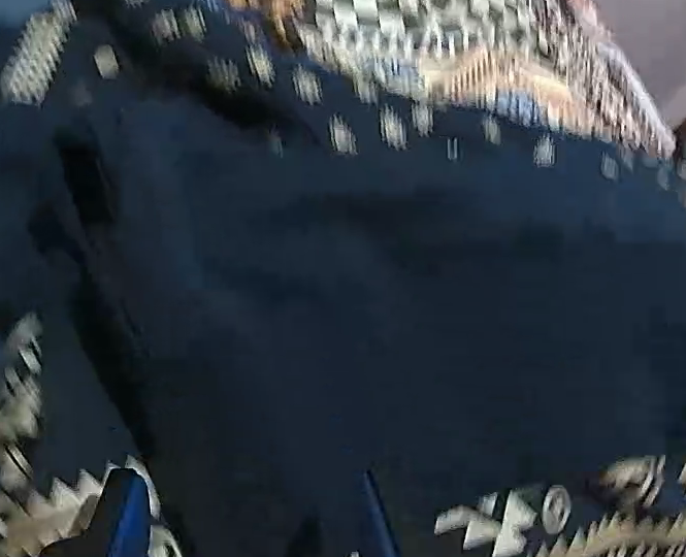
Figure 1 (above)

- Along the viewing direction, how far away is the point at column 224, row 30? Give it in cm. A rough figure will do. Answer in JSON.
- {"result_cm": 21}
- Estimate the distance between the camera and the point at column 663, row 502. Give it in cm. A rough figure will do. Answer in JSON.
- {"result_cm": 18}
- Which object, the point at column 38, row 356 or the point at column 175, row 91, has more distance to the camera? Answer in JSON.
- {"result": "point at column 175, row 91"}
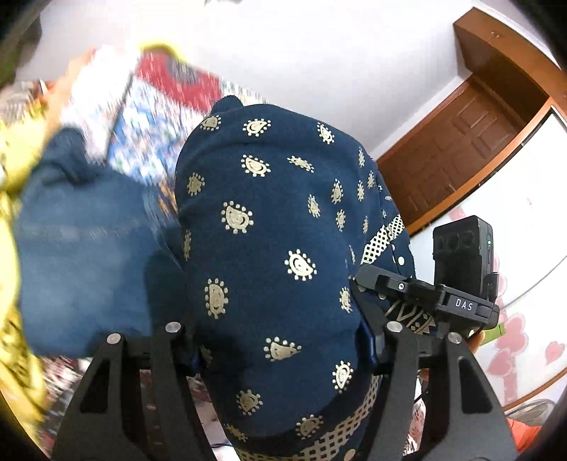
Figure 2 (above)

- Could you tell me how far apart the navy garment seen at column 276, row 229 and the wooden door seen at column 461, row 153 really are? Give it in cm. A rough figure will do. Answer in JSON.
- {"result_cm": 215}
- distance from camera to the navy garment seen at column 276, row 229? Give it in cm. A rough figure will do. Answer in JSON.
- {"result_cm": 8}
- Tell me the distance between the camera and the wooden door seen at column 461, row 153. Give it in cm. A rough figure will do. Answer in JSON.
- {"result_cm": 135}
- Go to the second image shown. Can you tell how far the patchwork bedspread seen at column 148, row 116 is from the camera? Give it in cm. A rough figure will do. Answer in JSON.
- {"result_cm": 29}
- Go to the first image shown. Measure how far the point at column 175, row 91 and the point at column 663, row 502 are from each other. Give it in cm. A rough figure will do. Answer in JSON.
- {"result_cm": 22}
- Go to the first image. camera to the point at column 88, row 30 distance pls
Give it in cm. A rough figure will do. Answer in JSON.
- {"result_cm": 21}
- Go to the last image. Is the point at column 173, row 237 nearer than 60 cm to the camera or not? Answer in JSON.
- {"result": true}
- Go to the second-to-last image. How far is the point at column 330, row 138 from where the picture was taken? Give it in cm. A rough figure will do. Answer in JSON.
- {"result_cm": 21}
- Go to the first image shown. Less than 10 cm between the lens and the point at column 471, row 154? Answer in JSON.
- {"result": false}
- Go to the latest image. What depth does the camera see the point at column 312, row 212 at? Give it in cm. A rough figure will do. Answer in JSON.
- {"result_cm": 9}
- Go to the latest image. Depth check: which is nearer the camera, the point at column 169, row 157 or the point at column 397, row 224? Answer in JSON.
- {"result": "point at column 397, row 224"}
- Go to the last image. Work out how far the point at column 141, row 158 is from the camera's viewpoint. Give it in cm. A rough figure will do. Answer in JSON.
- {"result_cm": 31}
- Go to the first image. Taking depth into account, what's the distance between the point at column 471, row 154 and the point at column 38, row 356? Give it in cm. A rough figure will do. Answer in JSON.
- {"result_cm": 17}
